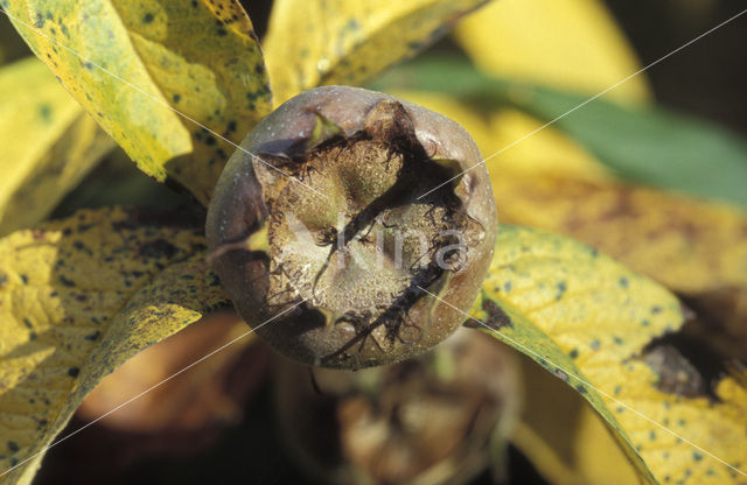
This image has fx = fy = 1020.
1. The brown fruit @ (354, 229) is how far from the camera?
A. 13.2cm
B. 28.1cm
A. 13.2cm
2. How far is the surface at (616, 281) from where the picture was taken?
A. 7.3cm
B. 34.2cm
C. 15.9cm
C. 15.9cm
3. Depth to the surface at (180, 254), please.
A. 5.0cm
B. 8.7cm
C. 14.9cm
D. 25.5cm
C. 14.9cm
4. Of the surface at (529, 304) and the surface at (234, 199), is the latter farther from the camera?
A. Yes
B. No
B. No
